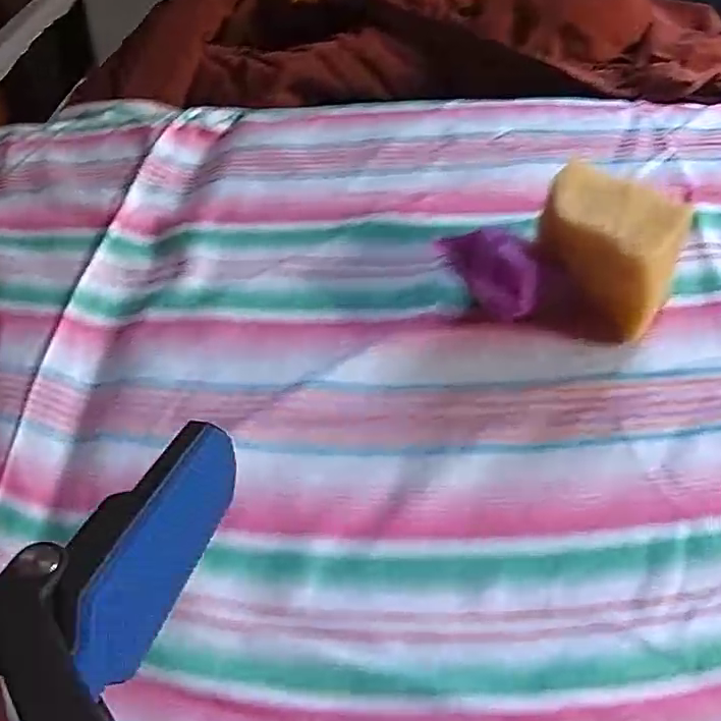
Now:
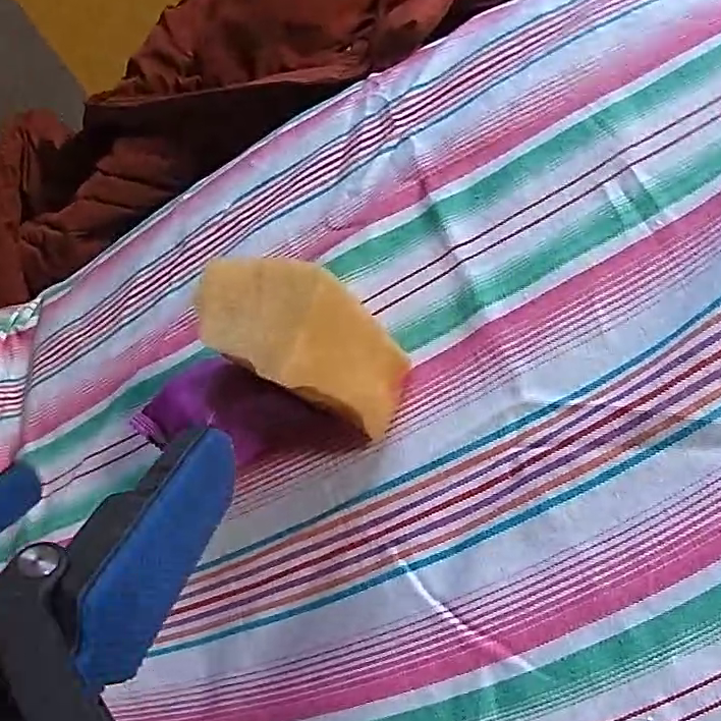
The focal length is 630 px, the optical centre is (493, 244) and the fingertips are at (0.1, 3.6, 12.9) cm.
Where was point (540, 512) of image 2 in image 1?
out of view
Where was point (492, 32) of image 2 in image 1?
out of view
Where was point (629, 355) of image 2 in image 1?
out of view
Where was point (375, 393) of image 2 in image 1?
[651, 310]
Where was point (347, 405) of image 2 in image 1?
[635, 310]
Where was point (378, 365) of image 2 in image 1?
[663, 289]
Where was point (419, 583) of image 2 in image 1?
[640, 450]
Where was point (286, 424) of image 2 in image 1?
[550, 307]
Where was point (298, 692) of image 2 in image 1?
[504, 514]
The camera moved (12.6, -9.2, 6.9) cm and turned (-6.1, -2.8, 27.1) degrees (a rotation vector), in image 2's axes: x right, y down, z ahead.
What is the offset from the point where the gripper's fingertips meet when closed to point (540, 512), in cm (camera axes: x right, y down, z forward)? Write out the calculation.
In image 1: out of view, so can't triangulate
Estimated depth ~ 18.5 cm
Right of the camera ~ 1.5 cm
Down from the camera ~ 8.4 cm
Offset = (right, down, depth) - fingertips = (1.5, 8.4, 18.5) - (0.1, 3.6, 12.9) = (1.4, 4.8, 5.6) cm
Would the fingertips close on that exact spot? no
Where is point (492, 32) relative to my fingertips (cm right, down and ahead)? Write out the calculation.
In image 1: out of view, so can't triangulate
Estimated depth ~ 31.6 cm
Right of the camera ~ -0.1 cm
Down from the camera ~ -11.1 cm
Offset = (right, down, depth) - fingertips = (-0.1, -11.1, 31.6) - (0.1, 3.6, 12.9) = (-0.2, -14.7, 18.7) cm
Would the fingertips close on that exact spot? no
